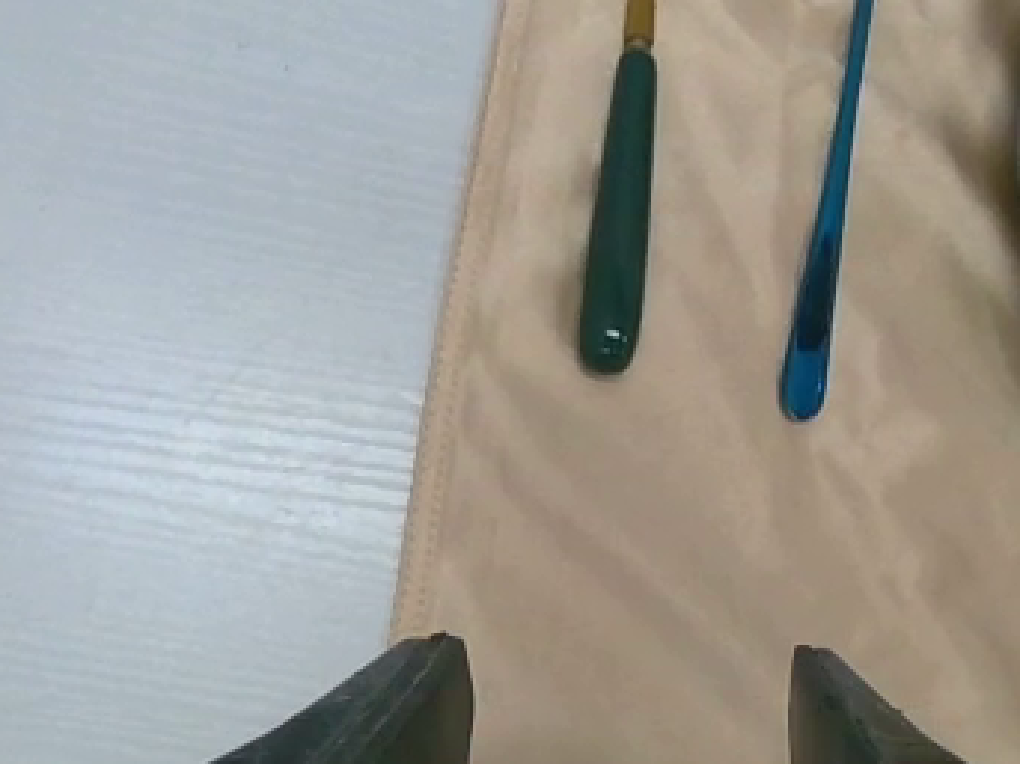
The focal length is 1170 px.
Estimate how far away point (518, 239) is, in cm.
28.4
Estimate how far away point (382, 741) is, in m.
0.105
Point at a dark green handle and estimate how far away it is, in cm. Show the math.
Pixel: (623, 212)
Edge pixels: (606, 373), (638, 48)
Apparent size = sqrt((638 - 606)^2 + (373 - 48)^2) = 327 px
True size: about 8.4 cm
Depth = focal length * true size / apparent size = 1170 * 8.4 / 327 = 30.1 cm
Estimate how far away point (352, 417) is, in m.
0.275
